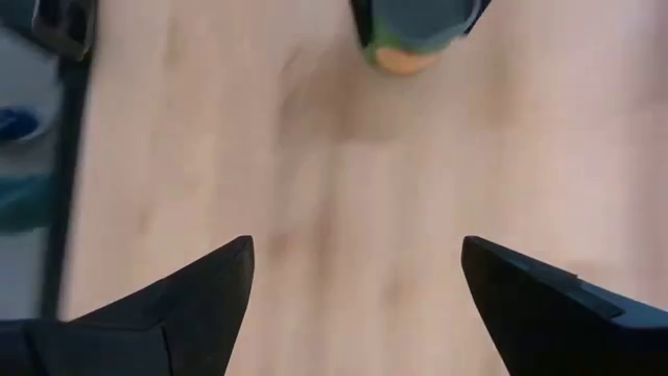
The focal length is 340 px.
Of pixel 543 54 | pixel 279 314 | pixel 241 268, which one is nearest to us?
pixel 241 268

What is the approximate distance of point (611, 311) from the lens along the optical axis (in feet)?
0.199

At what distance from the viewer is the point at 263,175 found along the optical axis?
0.866ft

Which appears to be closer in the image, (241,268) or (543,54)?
(241,268)

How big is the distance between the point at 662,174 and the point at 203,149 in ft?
1.232

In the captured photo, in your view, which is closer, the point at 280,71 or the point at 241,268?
the point at 241,268

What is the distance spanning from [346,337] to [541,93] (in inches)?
9.99

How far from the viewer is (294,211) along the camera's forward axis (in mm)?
264

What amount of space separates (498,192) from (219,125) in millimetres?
228

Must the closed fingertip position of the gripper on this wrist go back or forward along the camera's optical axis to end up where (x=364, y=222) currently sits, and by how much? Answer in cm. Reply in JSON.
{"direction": "forward", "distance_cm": 15.7}

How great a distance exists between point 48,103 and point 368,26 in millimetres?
248

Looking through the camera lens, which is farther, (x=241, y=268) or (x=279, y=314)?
(x=279, y=314)

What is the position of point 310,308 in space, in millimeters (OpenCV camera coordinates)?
(-15, 90, 260)

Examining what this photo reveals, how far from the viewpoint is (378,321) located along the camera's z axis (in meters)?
0.262

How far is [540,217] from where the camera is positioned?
10.76 inches

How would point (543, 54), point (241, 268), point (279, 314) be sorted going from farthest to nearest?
point (543, 54) > point (279, 314) > point (241, 268)

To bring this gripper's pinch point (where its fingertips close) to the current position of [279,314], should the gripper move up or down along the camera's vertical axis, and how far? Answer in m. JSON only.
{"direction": "down", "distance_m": 0.076}

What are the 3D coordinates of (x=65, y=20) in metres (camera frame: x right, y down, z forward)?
(-0.187, -0.120, 0.238)

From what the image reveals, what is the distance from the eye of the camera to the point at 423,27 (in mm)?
190

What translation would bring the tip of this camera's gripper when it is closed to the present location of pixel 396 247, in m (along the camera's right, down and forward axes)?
(0.041, 0.025, 0.157)

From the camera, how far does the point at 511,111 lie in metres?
0.278

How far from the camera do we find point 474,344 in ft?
0.868

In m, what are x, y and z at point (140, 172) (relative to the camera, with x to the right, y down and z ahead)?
(-0.146, -0.014, 0.260)

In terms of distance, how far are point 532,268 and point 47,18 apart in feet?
1.008

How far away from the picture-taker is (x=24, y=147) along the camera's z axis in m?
0.256

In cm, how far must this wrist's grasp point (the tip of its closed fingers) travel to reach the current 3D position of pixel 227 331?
4.7

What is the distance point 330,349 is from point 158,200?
6.86 inches
